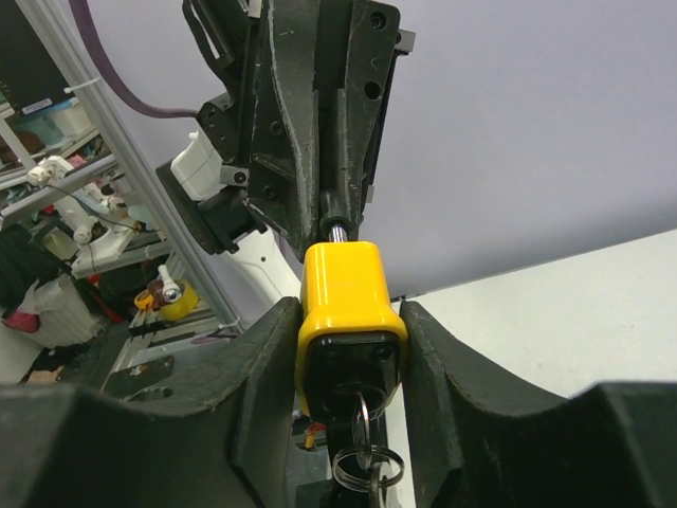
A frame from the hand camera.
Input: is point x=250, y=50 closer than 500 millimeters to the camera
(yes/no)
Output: yes
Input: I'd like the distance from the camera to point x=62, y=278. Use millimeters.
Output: 2438 millimeters
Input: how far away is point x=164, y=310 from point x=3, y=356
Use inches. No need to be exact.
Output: 76 inches
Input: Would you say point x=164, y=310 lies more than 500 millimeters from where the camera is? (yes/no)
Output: yes
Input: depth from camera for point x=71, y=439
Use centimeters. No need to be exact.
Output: 4 centimeters
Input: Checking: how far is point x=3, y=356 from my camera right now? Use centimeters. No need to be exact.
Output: 242 centimeters
